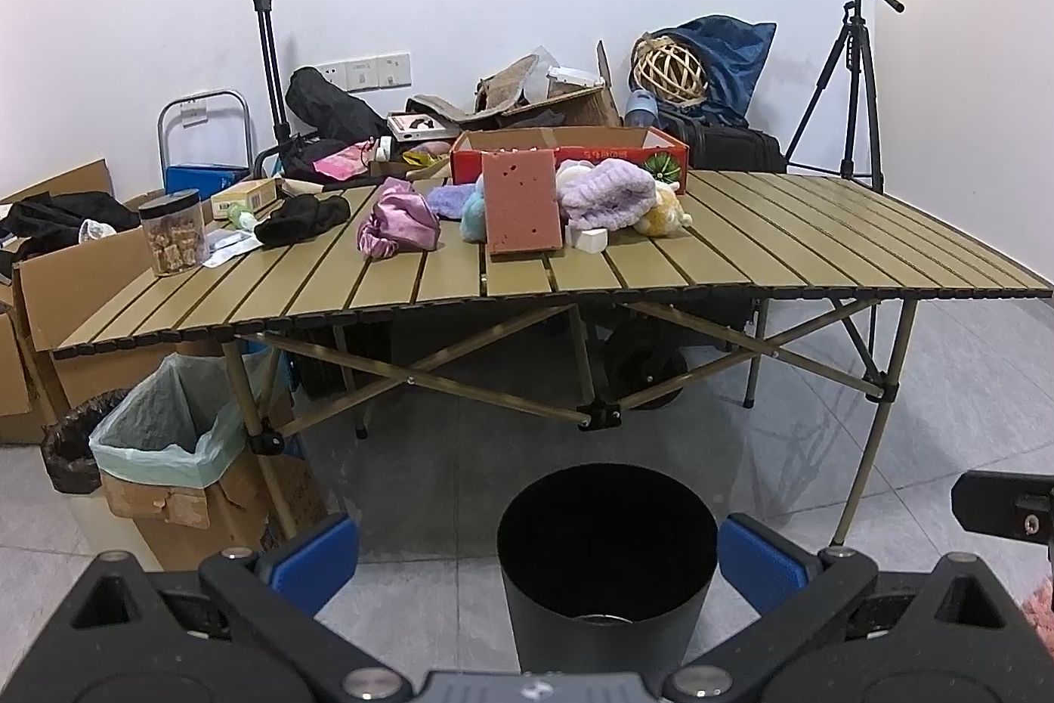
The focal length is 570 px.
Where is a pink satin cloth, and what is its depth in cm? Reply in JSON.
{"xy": [399, 223], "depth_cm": 56.3}
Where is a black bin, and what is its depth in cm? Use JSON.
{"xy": [604, 551], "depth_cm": 66.5}
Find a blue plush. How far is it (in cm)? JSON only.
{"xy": [474, 209], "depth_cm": 56.4}
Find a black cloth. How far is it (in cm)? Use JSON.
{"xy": [302, 216], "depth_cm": 64.1}
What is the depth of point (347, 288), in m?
0.506
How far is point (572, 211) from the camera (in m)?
0.545
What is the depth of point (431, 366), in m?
0.593
